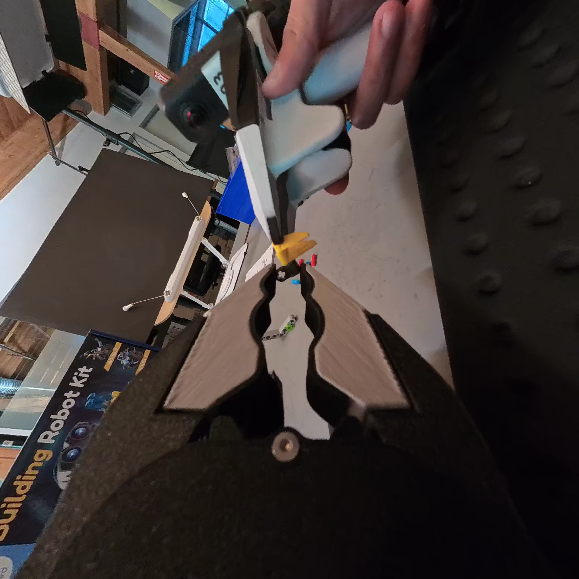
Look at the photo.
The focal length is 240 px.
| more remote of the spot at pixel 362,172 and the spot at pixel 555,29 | the spot at pixel 362,172 |
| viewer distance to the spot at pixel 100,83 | 384.1 centimeters |
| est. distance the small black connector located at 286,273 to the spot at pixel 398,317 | 8.1 centimeters |
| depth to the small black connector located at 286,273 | 13.9 centimeters |
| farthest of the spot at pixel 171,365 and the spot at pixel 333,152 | the spot at pixel 333,152 |
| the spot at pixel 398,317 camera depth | 15.9 centimeters |
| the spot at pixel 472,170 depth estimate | 12.8 centimeters |
